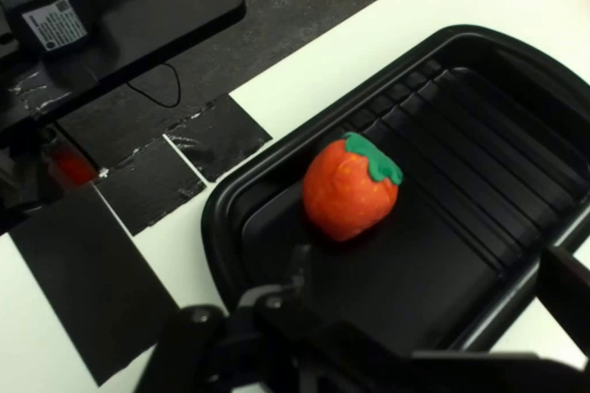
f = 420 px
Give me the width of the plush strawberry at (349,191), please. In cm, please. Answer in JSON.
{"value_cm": 4.8}
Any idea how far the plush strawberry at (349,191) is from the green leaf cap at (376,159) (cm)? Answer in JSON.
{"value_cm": 2.2}
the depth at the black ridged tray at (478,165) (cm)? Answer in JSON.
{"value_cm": 26.9}
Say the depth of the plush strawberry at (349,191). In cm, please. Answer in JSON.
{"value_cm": 20.9}
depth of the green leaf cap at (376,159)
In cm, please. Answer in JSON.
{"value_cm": 21.4}
